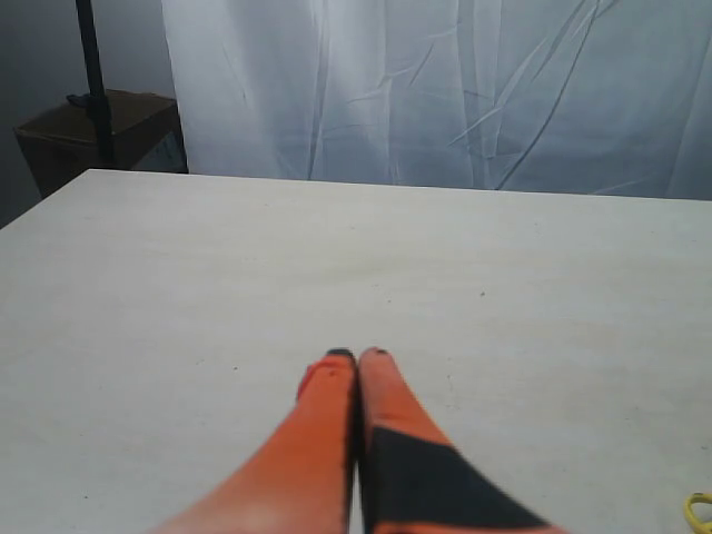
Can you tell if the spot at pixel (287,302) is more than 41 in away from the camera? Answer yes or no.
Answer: No
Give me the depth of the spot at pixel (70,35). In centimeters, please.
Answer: 94.4
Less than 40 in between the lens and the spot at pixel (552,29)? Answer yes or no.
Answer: Yes
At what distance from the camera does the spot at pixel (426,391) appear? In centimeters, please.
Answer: 38.1
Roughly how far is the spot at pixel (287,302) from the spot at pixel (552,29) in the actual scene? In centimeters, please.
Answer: 53.2
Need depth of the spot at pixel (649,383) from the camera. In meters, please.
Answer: 0.390
